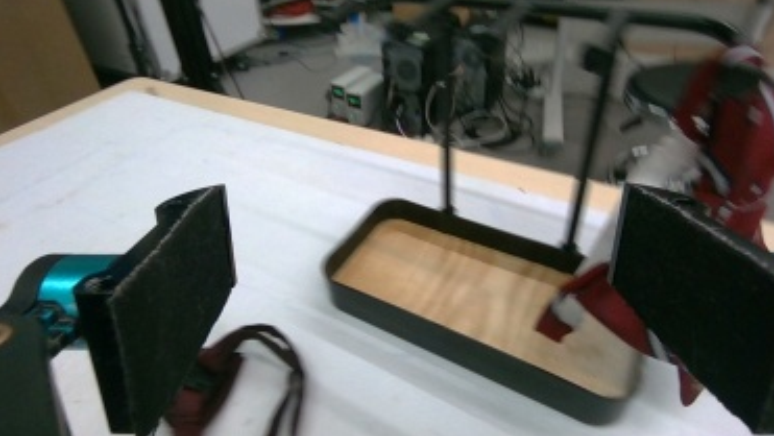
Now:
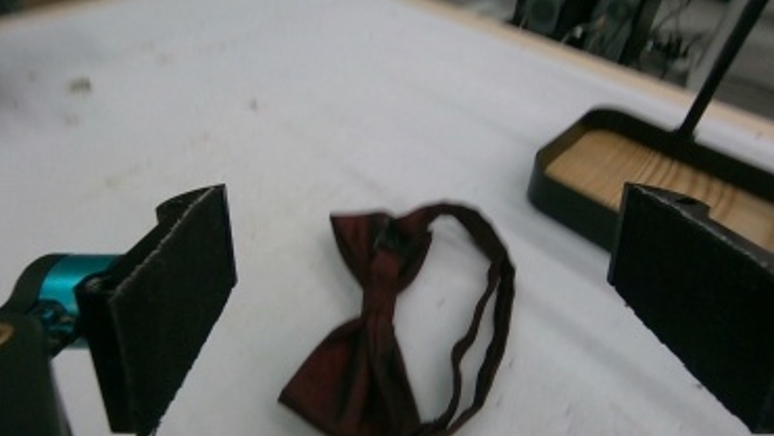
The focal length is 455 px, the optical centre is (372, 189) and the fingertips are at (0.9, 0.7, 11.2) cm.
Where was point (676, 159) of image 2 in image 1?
[448, 233]
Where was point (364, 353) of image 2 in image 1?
out of view
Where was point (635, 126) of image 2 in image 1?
[414, 210]
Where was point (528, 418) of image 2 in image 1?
out of view
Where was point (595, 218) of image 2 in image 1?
[380, 309]
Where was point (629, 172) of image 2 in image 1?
[409, 255]
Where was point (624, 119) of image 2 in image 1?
[405, 207]
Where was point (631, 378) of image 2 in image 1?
out of view
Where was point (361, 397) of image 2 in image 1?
out of view
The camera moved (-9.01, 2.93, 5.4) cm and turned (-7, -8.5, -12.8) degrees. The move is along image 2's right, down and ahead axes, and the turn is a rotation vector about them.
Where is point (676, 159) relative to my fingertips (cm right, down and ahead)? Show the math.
Same point in image 1: (448, 233)
Lens distortion: small
With the camera's turn undone = (448, 233) rotated by (7, 8.5, 12.8) degrees = (513, 202)
Shift in x = 513 - 676 = -163 px
Pixels from centre = 513 - 372 = 141 px
Depth = (focal length * move right - pixels from centre * move ahead) / shift = (455 * (-9.01) - 141 * 5.4) / (-163) = (-4099.55 - 761.4) / (-163) = -4860.95 / (-163) = 29.8 cm
Right of the camera ~ 20.1 cm
Down from the camera ~ -2.0 cm
From the fingertips = (right, down, depth) - fingertips = (20.1, -2.0, 29.8) - (0.9, 0.7, 11.2) = (19.2, -2.7, 18.6) cm
If I closed now, would that point be between the fingertips? no
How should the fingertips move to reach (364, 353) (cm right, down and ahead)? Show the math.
Same point in image 1: out of view, so can't triangulate
Depth by eye ~ 18.8 cm
Right of the camera = (x - centre x) * depth / focal length = (364 - 372) * 18.8 / 455 = -0.3 cm
Down from the camera = (y - centre y) * depth / focal length = (353 - 189) * 18.8 / 455 = 6.8 cm
From the fingertips = (right, down, depth) - fingertips = (-0.3, 6.8, 18.8) - (0.9, 0.7, 11.2) = (-1.2, 6.1, 7.6) cm
If I closed now, would that point be between the fingertips? no
